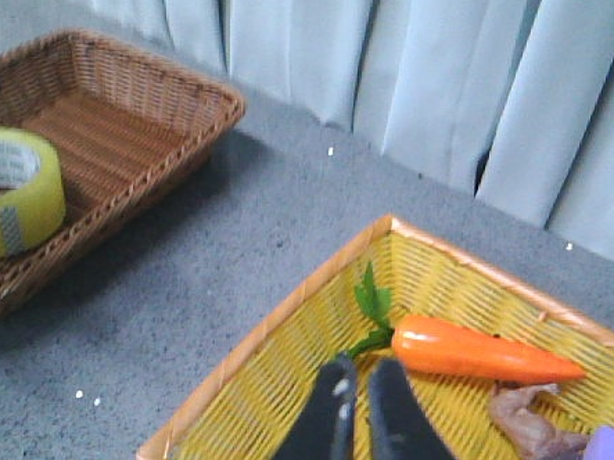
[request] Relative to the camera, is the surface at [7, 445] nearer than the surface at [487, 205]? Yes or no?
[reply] Yes
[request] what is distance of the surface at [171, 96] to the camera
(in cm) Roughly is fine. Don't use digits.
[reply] Seventy-one centimetres
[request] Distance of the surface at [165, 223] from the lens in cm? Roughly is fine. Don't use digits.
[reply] Sixty-four centimetres
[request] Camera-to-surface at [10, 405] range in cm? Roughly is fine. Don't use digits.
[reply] Forty-nine centimetres
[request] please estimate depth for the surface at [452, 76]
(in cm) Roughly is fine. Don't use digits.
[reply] Sixty-two centimetres
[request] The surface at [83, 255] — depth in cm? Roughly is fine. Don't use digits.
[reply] Sixty centimetres
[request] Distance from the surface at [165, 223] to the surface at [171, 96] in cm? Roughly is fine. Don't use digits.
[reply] Fifteen centimetres
